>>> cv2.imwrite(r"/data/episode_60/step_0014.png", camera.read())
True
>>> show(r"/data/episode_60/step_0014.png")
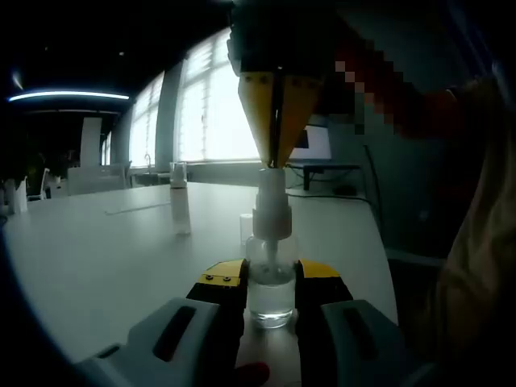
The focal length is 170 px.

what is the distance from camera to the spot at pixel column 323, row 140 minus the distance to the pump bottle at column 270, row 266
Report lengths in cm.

95.3

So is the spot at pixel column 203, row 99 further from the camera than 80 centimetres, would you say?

yes

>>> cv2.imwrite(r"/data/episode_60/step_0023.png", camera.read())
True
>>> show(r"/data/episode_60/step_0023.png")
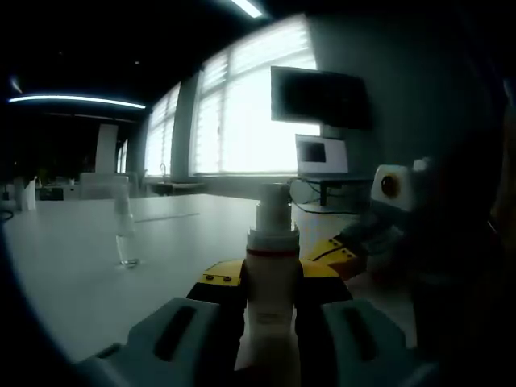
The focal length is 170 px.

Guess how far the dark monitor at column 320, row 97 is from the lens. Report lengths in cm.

85.6

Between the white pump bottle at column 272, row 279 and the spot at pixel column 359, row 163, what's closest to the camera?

white pump bottle at column 272, row 279

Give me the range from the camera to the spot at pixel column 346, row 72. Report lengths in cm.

96.9

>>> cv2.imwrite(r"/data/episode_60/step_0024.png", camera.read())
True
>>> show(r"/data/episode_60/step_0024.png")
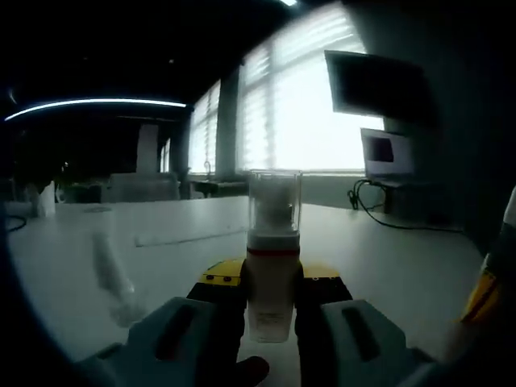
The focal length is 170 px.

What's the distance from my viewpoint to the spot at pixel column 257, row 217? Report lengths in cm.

8.3

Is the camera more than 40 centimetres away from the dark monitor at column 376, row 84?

yes

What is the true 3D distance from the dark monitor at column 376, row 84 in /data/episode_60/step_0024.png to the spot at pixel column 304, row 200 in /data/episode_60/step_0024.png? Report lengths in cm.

103.6

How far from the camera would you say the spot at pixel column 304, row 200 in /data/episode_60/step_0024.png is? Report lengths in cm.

139.5

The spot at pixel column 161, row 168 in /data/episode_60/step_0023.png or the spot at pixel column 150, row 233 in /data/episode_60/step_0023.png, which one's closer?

spot at pixel column 150, row 233 in /data/episode_60/step_0023.png

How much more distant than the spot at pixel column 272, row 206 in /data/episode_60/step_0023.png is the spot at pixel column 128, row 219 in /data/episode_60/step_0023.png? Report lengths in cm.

8.5

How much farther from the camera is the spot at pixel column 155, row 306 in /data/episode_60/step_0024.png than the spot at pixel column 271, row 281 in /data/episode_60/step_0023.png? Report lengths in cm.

4.1

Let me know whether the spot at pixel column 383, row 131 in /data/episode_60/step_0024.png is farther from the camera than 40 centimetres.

yes

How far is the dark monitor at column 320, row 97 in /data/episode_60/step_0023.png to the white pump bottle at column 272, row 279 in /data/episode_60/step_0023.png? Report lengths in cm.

101.5

